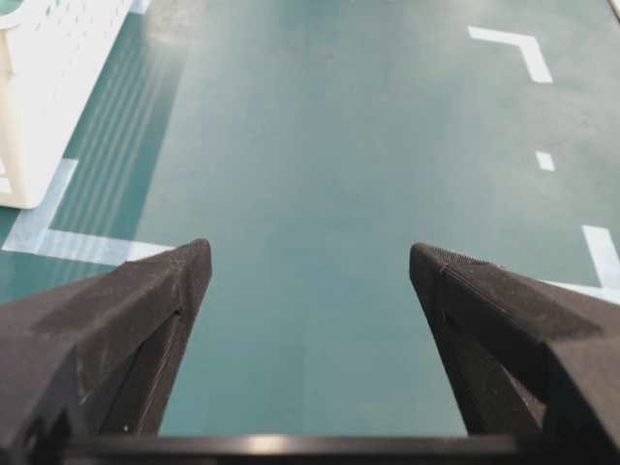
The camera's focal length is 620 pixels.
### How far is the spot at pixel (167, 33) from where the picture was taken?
46.2 centimetres

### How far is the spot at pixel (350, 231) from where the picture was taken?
36.0 centimetres

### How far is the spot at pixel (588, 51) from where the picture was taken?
54.7 centimetres

